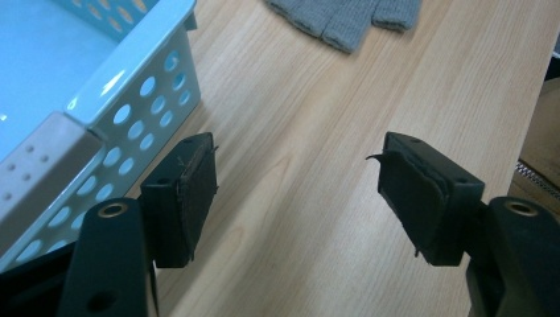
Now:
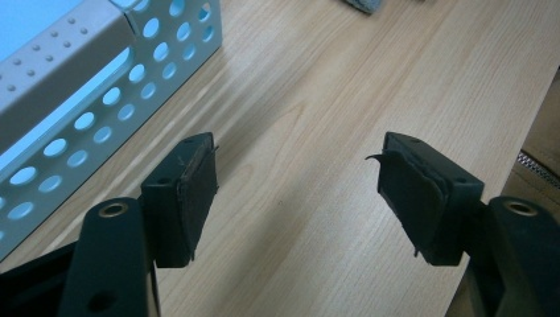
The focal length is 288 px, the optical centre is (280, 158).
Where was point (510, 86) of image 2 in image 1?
[495, 116]
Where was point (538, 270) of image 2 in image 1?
on the gripper
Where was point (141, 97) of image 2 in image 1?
[120, 173]
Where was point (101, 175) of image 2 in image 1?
hidden
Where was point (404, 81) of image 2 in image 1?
[390, 121]
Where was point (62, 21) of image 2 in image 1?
[19, 151]
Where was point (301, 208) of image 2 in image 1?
[295, 268]
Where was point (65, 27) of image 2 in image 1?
[23, 157]
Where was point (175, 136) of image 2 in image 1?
hidden
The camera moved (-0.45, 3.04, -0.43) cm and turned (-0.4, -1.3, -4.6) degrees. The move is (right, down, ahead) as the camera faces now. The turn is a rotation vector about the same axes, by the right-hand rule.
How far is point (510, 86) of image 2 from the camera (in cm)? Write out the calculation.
Match in image 1: (495, 116)
Lens distortion: small
Without the rotation = (495, 116) rotated by (0.4, 1.3, 4.6) degrees = (508, 131)
Parallax in y = 131 - 86 = 45 px
Pixels from centre = 131 - 158 = -27 px
Depth = (focal length · move down - pixels from centre · move ahead) / parallax = (288 · 3.04 - (-27) · (-0.43)) / 45 = (875.52 - 11.61) / 45 = 863.91 / 45 = 19.2 cm
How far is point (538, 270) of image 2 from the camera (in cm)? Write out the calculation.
Match in image 1: it moves with the camera, so can't triangulate
Depth ≈ 5.1 cm
